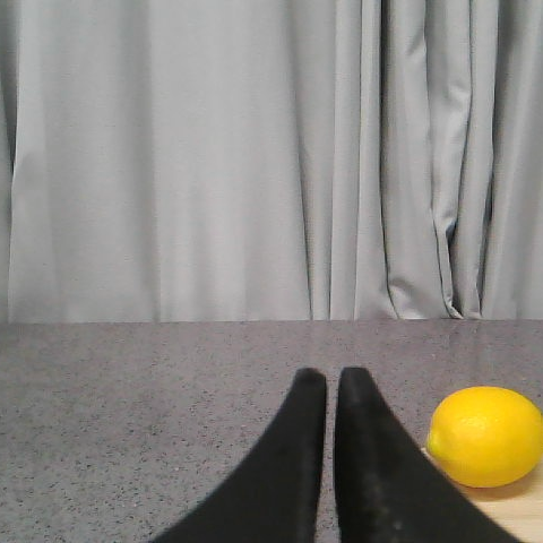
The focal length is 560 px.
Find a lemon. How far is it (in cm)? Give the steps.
Location: (489, 434)
Edges: (477, 486), (498, 387)
Size in the image = sqrt((498 - 477)^2 + (486 - 387)^2) = 101 px
Physical size: about 6.8 cm
Distance from the camera = focal length * physical size / size in the image = 560 * 6.8 / 101 = 37.7 cm
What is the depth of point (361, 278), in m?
0.729
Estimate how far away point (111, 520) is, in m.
0.378
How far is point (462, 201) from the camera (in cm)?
71.3
